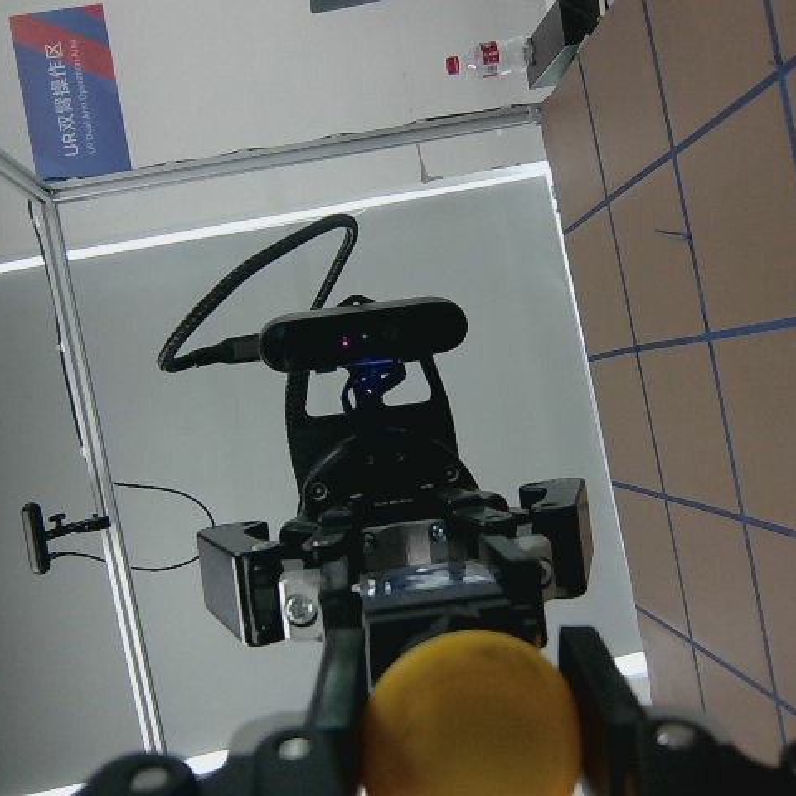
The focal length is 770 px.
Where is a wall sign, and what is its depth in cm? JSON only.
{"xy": [62, 45], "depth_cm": 248.0}
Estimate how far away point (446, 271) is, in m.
2.57
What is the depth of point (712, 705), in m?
1.20
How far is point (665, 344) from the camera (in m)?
1.11
